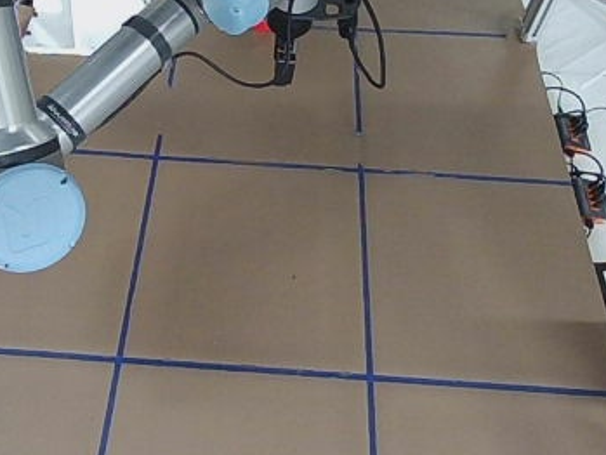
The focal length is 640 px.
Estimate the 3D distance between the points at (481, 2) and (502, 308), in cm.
78.8
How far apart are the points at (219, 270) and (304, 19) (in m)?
0.453
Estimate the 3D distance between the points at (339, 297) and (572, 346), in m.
0.381
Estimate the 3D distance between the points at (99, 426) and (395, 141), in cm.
75.9
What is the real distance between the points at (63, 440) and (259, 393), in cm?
30.4
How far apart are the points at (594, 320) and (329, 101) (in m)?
0.634
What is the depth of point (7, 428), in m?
0.964
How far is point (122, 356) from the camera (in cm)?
102.9
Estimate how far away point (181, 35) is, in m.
0.877
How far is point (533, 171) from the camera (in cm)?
123.7
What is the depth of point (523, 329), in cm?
105.6
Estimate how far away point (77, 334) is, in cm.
105.1
